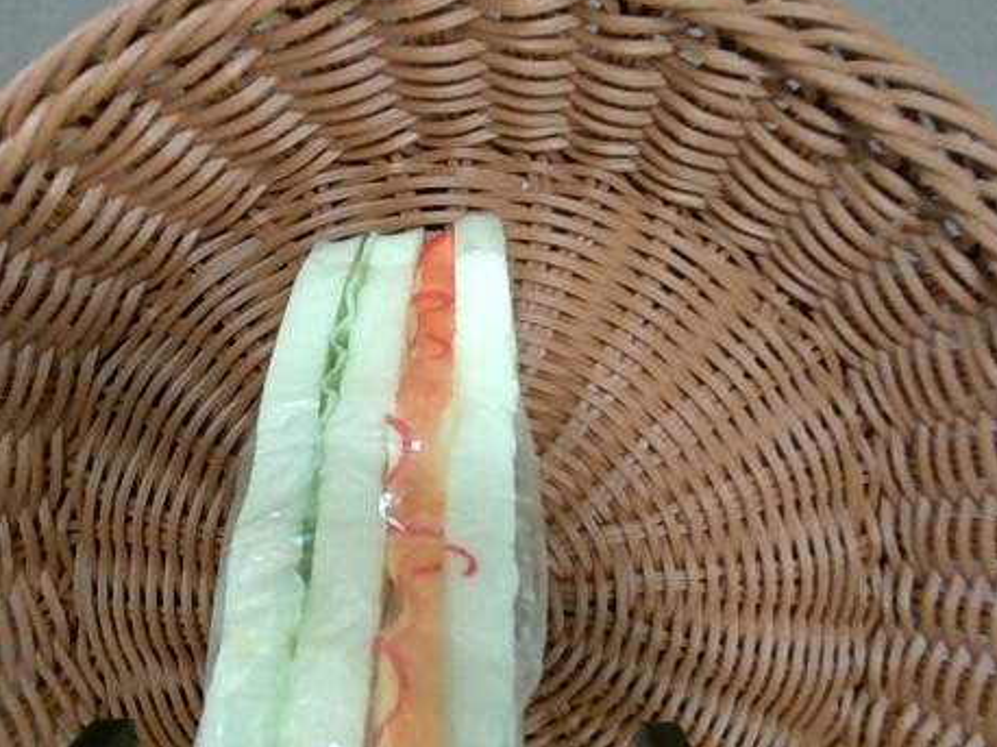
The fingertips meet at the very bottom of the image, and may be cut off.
My fingers need to get to the sandwich at column 375, row 650. Left or right, up or down, forward or back, by how much each, in centimetres?

left by 0.0; up by 2.9; back by 3.0

